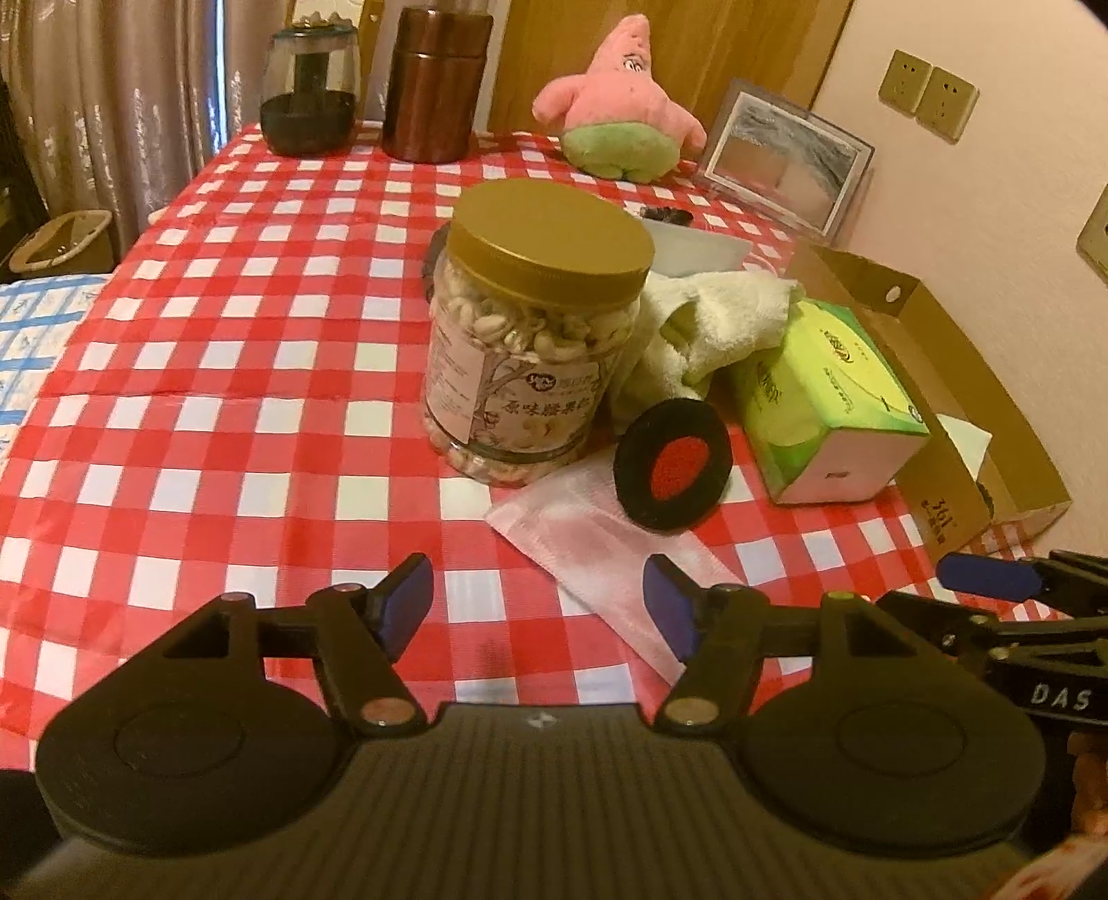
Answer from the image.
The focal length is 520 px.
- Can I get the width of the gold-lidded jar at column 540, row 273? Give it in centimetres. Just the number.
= 9.0
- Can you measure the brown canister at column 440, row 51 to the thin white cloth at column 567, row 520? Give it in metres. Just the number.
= 0.520
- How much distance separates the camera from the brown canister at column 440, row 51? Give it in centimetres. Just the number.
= 44.6
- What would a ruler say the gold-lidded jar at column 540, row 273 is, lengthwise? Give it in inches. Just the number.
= 6.4
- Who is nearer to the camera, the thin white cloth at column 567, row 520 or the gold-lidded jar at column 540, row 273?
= gold-lidded jar
